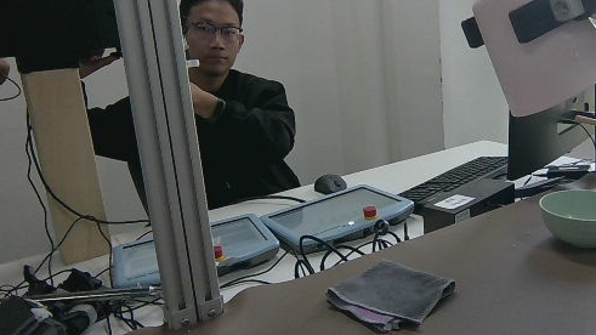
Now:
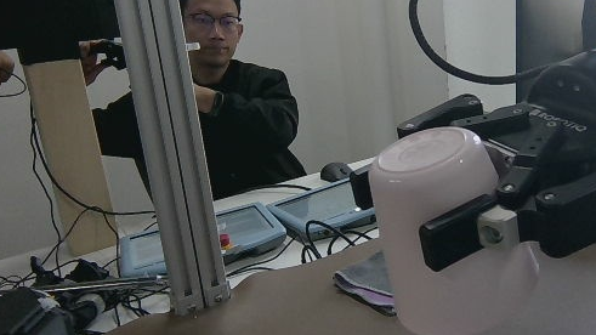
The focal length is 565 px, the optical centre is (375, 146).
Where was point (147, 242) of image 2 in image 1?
[140, 251]
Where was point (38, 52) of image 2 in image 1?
[36, 62]
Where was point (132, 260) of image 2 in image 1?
[125, 270]
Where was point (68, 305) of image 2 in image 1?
[61, 315]
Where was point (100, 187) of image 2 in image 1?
[94, 196]
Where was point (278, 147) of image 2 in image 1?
[274, 158]
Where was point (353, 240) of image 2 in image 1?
[346, 255]
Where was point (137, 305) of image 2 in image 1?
[130, 316]
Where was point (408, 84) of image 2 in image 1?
[403, 96]
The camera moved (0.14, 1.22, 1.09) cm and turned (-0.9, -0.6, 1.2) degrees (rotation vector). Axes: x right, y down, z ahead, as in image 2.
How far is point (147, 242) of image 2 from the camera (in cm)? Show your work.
In image 1: (140, 251)
Lens distortion: small
Corrected for the turn = (140, 251) rotated by (0.9, 0.6, -1.2) degrees = (150, 246)
Parallax in y = 246 - 242 = 4 px, too small to triangulate
Estimated depth ≈ 113.3 cm
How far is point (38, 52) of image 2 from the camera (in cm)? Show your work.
In image 1: (36, 62)
Lens distortion: small
Corrected for the turn = (36, 62) rotated by (0.9, 0.6, -1.2) degrees = (41, 60)
Parallax in y = 60 - 52 = 8 px, too small to triangulate
Estimated depth ≈ 107.8 cm
